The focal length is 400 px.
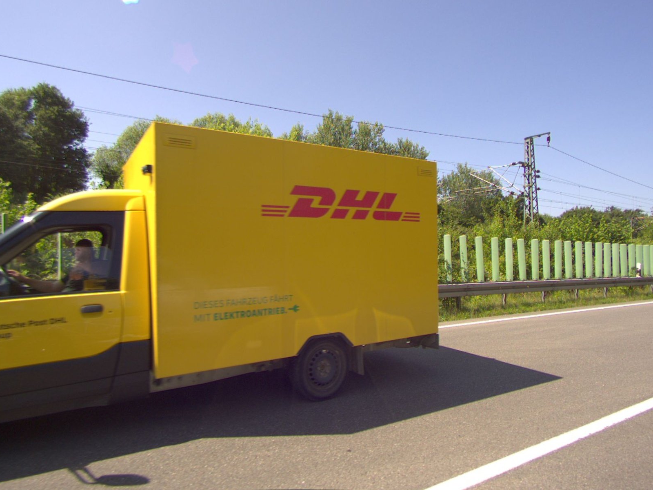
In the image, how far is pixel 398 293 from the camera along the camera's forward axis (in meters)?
4.54

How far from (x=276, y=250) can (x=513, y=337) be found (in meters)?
5.20

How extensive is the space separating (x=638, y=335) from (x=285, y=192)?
24.6ft

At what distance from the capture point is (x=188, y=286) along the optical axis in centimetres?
335

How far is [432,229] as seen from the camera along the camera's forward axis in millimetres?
4845

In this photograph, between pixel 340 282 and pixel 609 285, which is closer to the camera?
pixel 340 282

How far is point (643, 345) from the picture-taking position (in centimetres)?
680

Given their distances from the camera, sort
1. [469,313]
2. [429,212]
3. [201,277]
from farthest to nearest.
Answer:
1. [469,313]
2. [429,212]
3. [201,277]

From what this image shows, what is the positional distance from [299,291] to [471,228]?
2.63 meters

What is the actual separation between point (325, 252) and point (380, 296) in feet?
2.78

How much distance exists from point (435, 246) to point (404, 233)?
0.53m

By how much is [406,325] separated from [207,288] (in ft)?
7.98

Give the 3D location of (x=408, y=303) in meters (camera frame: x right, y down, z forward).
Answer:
(0.92, 0.64, 4.63)

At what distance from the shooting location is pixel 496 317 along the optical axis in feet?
30.2

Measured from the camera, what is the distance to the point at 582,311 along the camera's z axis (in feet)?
34.3

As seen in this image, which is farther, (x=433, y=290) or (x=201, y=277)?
(x=433, y=290)

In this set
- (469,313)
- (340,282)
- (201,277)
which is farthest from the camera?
(469,313)

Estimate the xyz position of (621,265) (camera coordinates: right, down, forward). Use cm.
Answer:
(1132, 76, 1609)

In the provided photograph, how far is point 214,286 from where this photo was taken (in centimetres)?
365

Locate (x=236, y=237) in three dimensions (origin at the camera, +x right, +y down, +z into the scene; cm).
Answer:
(-85, -7, 378)

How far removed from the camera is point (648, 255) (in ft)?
57.9

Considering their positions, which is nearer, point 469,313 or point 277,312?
point 277,312

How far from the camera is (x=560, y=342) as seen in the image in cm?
679
